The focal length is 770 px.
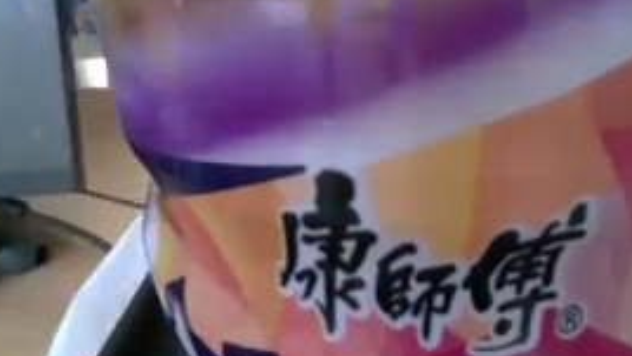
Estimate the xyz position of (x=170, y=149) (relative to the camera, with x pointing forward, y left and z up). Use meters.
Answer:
(0.070, 0.013, 0.002)

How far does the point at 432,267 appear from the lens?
6.6 centimetres

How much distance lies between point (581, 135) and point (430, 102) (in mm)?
13

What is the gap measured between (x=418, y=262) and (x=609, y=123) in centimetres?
1.9

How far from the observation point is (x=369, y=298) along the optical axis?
68mm

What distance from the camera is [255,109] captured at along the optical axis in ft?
0.208

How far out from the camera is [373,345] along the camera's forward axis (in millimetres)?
70

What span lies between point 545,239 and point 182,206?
3.3 cm

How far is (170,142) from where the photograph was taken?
0.070 m

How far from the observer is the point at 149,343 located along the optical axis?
98 millimetres

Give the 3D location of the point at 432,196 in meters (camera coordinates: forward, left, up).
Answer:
(0.064, -0.010, -0.002)

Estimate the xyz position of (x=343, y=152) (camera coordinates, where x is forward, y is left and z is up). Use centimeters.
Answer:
(6.3, -0.2, 0.2)

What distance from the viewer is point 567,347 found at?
7.2cm

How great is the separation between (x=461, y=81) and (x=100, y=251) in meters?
0.620

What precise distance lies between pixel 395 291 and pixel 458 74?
2.0 centimetres

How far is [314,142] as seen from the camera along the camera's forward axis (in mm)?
63

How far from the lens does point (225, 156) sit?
0.219 ft
